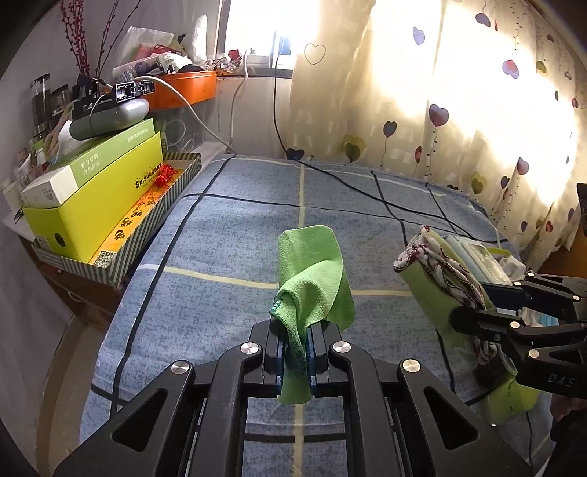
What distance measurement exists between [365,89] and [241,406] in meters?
0.563

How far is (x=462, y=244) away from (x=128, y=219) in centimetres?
50.9

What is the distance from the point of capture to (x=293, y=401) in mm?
101

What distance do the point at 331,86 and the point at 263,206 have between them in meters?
0.309

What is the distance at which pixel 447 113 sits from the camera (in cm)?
43.0

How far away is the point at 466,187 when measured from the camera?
562mm

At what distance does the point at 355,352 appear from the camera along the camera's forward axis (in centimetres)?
7.6

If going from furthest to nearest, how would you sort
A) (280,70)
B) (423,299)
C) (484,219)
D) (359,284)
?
(280,70), (484,219), (359,284), (423,299)

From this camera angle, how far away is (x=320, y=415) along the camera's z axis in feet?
0.486

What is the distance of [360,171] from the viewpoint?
1.622 feet

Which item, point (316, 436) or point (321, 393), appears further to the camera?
point (316, 436)

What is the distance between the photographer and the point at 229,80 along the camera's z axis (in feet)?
1.531

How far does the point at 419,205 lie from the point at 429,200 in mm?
57

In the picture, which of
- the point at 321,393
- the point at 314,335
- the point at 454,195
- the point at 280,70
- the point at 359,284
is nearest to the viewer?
the point at 321,393

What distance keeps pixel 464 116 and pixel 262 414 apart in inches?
29.86

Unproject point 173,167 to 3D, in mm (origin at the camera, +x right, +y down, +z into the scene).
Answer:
(-260, -174, 425)

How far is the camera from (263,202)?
35.5 cm

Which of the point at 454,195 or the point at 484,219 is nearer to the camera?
the point at 484,219

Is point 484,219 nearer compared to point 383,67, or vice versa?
point 383,67

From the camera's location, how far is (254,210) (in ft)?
1.080

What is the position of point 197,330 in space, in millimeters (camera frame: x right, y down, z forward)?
(-89, 80, 190)

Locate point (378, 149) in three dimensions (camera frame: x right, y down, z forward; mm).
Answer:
(221, -245, 507)

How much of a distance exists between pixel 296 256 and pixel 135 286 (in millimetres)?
194
